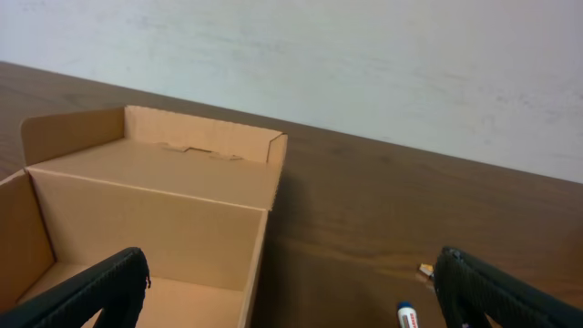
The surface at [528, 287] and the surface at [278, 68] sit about 22.2 inches from each other.
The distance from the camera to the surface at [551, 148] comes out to 22.1 inches.
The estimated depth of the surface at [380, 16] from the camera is 20.1 inches.
